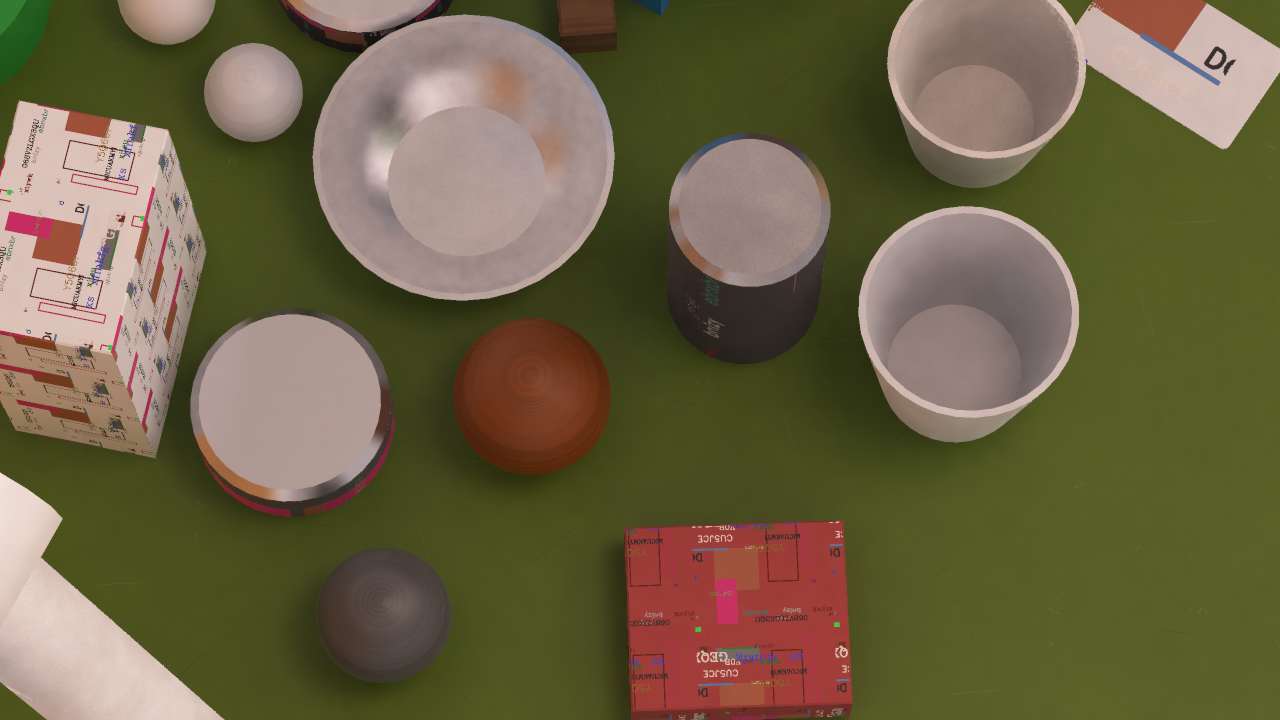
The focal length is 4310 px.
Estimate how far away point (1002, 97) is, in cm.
189.2
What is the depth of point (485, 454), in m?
1.81
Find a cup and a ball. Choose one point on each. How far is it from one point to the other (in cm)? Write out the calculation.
Cup: at (984, 83), depth ≈ 189.4 cm
Ball: at (532, 396), depth ≈ 179.0 cm
Difference in the image plane ≈ 23.9 cm
Depth difference = 189.4 − 179.0 = 10.4 cm
Distance = √(difference in the image plane² + depth difference²) = √(23.9² + 10.4²) = 26.1 cm
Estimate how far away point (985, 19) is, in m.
1.86
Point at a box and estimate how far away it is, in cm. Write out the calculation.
Location: (738, 621)
Edge pixels: (628, 625), (847, 618)
Span in pixels = √((847 − 628)² + (625 − 618)²) = 219 px
True span ≈ 9.2 cm
Distance from the camera = focal length × true span / span in pixels = 4310 × 9.2 / 219 = 181.1 cm
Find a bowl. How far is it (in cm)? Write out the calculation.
Location: (463, 157)
Edge pixels: (359, 261), (567, 53)
Span in pixels = √((567 − 359)² + (261 − 53)²) = 294 px
True span ≈ 12.8 cm
Distance from the camera = focal length × true span / span in pixels = 4310 × 12.8 / 294 = 187.6 cm
